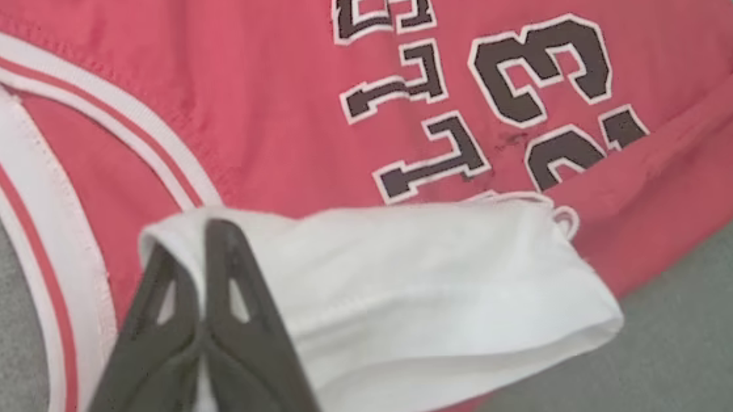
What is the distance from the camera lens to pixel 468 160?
0.260m

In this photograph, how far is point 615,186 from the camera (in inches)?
10.68

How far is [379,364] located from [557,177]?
178 millimetres

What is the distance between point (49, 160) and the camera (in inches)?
6.73

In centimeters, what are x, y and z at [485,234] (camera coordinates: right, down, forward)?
(2.7, 0.6, 16.3)

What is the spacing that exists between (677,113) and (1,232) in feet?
0.998

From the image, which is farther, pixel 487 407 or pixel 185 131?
pixel 487 407

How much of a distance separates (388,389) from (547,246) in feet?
0.208

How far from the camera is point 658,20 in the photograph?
363 mm

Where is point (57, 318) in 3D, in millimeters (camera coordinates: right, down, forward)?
(-82, 31, 160)

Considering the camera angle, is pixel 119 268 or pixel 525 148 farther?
pixel 525 148

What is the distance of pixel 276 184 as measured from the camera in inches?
8.22

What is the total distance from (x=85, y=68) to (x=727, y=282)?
0.302 metres

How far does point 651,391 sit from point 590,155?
3.85 inches

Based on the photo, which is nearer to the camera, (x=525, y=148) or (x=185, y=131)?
(x=185, y=131)

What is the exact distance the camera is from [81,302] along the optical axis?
0.541 feet

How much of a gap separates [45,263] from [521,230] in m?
0.124

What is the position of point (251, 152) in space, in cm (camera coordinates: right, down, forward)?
(-3.7, -1.7, 20.7)

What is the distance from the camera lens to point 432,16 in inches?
10.85

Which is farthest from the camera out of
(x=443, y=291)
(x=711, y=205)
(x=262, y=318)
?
(x=711, y=205)

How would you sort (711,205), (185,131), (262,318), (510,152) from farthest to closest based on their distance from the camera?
(711,205), (510,152), (185,131), (262,318)

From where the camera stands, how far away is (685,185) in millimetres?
318

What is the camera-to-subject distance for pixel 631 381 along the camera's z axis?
28.6 cm
